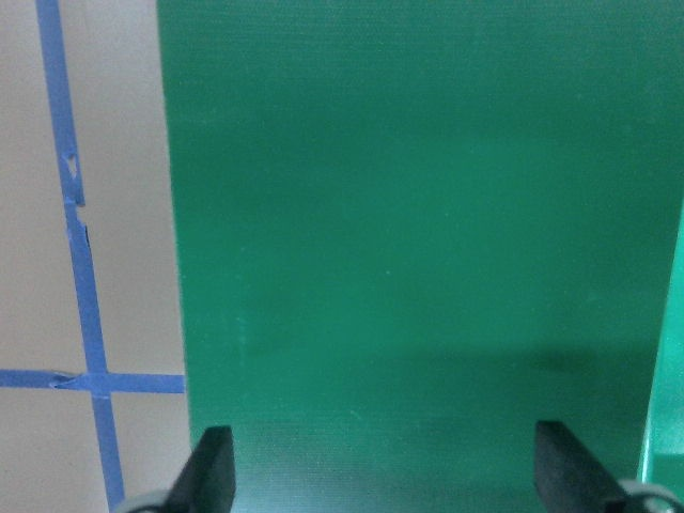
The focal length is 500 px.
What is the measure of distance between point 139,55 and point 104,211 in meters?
0.070

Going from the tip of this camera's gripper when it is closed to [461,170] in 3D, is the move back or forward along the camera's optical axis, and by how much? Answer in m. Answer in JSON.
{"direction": "back", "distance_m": 0.018}

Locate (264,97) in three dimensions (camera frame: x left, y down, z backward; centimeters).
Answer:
(2.3, -4.5, -14.1)

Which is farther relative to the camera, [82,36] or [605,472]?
[82,36]

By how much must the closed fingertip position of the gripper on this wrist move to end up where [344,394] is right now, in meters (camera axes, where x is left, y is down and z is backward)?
(0.012, -0.013, 0.000)

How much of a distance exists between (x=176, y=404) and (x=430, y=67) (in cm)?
19.7

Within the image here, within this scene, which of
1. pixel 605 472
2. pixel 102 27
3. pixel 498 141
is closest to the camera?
pixel 605 472

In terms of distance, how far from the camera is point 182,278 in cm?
15.4

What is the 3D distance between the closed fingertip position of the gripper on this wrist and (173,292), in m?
0.124

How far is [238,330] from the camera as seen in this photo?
0.514ft

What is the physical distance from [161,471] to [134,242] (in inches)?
4.75

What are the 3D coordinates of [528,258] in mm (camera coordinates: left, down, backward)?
(-54, 0, -146)

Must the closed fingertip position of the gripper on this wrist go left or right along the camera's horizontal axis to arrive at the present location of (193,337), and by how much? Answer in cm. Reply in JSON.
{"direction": "left", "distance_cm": 5.9}

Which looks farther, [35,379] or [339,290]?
[35,379]

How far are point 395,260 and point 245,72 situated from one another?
0.069m

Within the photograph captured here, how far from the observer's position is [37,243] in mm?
231

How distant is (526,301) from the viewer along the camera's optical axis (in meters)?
0.149

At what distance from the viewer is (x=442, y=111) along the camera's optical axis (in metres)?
0.139

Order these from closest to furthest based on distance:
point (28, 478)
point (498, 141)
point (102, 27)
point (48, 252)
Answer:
1. point (498, 141)
2. point (102, 27)
3. point (48, 252)
4. point (28, 478)

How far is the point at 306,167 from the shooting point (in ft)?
0.474

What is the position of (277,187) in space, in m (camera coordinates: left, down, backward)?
(0.020, -0.020, -0.146)

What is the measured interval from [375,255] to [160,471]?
0.185 metres

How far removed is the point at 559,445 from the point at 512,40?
108 mm

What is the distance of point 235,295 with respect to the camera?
154mm

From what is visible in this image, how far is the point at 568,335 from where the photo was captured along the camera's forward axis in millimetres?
151

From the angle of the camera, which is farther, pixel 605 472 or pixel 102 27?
pixel 102 27

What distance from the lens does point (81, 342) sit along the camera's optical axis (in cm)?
24.1
